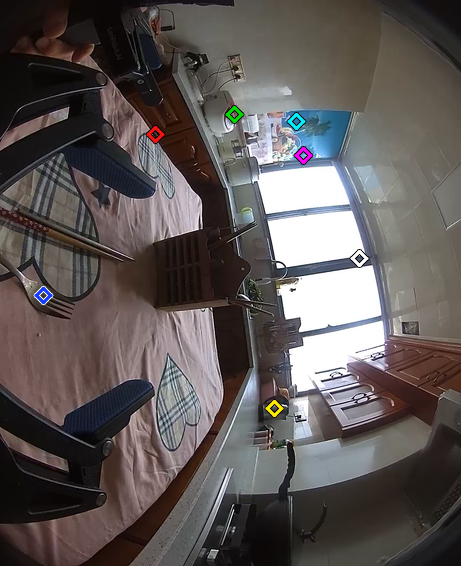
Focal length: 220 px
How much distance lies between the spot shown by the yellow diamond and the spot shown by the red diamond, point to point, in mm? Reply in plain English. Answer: I'd say 1983 mm.
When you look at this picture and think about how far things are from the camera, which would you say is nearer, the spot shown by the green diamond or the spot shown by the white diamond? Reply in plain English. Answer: The spot shown by the green diamond is the nearer one.
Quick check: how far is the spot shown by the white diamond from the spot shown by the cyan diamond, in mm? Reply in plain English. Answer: The distance is about 1614 mm.
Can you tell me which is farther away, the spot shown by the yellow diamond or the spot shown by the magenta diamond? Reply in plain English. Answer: The spot shown by the magenta diamond is the farther one.
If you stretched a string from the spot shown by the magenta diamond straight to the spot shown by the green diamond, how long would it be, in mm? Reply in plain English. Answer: Roughly 1471 mm.
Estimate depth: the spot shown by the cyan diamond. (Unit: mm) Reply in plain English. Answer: 1597 mm or so.
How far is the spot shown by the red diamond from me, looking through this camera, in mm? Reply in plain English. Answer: 1019 mm from the camera.
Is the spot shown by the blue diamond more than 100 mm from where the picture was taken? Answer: Yep
